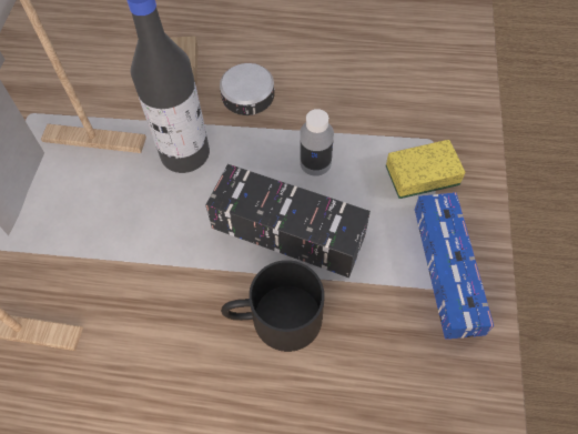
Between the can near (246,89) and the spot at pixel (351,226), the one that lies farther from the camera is the can near (246,89).
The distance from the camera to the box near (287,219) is 772mm.
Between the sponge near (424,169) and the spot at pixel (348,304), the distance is 219mm.
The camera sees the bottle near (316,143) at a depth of 815mm.
